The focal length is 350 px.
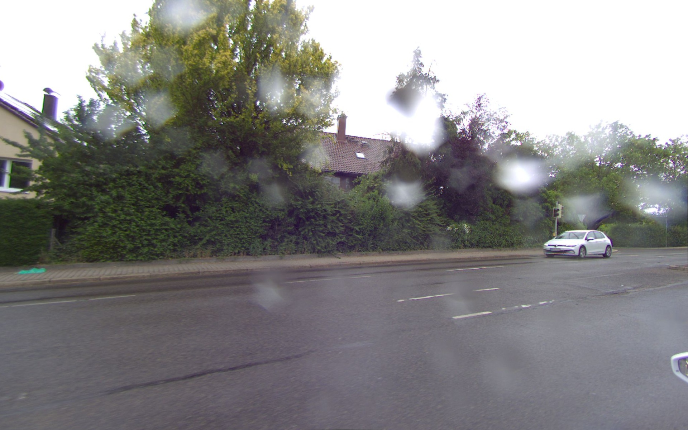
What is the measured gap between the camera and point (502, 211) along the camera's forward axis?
2162cm

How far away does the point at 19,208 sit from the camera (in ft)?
34.3

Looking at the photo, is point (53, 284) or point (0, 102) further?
point (0, 102)

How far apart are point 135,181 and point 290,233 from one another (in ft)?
19.7

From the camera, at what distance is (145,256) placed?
1210cm

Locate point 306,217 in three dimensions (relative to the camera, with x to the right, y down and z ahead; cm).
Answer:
(-179, 1, 1557)

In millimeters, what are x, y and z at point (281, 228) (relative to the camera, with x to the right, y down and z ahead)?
(-2801, 446, 15053)

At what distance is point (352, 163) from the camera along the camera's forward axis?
90.2ft

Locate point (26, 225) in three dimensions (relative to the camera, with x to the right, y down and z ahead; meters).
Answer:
(-9.51, 0.23, 10.50)

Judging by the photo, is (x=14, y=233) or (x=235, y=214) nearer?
(x=14, y=233)

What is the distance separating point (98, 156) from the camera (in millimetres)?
11439

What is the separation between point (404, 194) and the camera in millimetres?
18605

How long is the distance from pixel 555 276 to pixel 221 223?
1135 cm

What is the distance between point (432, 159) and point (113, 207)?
56.1 feet

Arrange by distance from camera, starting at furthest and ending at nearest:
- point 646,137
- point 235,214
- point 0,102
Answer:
point 646,137, point 0,102, point 235,214

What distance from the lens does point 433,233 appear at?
1889cm

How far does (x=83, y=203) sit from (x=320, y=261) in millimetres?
8028

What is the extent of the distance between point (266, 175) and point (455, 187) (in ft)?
37.8

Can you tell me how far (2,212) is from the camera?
10.2 m

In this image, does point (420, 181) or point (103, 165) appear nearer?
point (103, 165)

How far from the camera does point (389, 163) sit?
65.2ft

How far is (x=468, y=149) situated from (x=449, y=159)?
2.69 m

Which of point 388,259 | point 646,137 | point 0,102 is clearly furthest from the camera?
point 646,137
